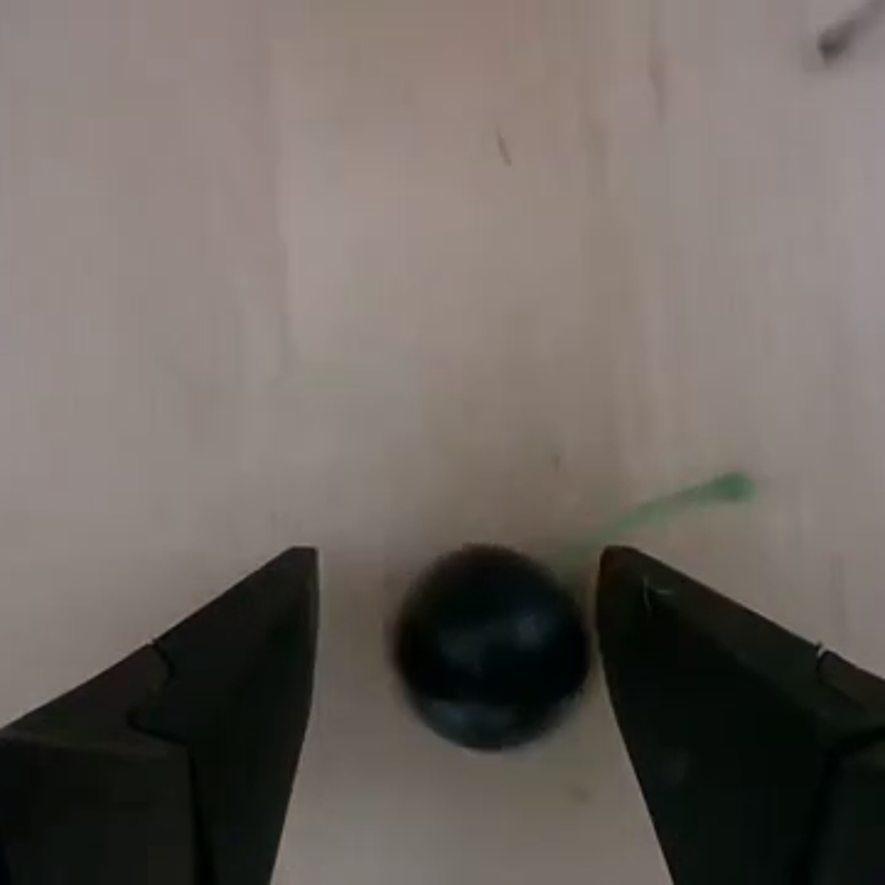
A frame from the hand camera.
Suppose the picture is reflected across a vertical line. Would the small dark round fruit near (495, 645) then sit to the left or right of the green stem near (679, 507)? right
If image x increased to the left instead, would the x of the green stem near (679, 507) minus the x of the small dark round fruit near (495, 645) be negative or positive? negative
